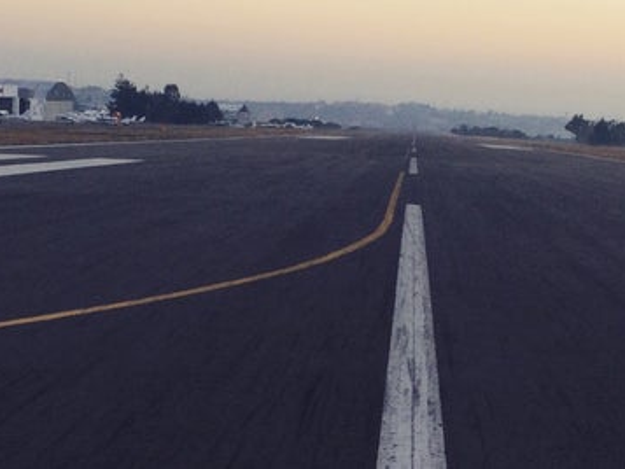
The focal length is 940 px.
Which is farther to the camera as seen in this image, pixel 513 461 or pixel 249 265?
pixel 249 265

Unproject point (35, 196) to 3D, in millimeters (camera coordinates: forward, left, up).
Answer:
(16377, 4707, 643)

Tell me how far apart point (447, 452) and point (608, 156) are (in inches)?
2453

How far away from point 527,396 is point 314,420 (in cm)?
134

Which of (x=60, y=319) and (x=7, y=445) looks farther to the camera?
(x=60, y=319)

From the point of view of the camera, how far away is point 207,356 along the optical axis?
600 centimetres

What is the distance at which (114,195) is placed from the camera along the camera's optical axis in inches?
684

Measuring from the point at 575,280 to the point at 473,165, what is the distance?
1103 inches

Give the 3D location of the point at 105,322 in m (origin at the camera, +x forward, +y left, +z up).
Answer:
(6.89, 1.49, -0.64)

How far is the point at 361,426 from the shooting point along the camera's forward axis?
465cm

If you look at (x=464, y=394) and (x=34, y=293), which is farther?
(x=34, y=293)

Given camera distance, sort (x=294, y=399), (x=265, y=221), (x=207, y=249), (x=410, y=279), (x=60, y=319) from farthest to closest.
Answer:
(x=265, y=221) → (x=207, y=249) → (x=410, y=279) → (x=60, y=319) → (x=294, y=399)

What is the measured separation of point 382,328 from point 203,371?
1.71 meters

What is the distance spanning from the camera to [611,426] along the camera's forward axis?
4.81 meters

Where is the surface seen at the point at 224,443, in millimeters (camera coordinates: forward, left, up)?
(4411, 406, -976)

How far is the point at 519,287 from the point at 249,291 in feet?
8.65

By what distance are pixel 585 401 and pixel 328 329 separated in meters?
2.15

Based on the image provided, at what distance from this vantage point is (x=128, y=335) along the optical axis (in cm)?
651

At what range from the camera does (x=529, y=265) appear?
1055 centimetres

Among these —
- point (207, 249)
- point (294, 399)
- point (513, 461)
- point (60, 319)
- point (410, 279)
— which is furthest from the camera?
point (207, 249)

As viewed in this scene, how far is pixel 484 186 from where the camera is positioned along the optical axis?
2430 centimetres

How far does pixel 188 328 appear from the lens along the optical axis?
6.80 meters

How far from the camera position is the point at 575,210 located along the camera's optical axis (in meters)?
18.2
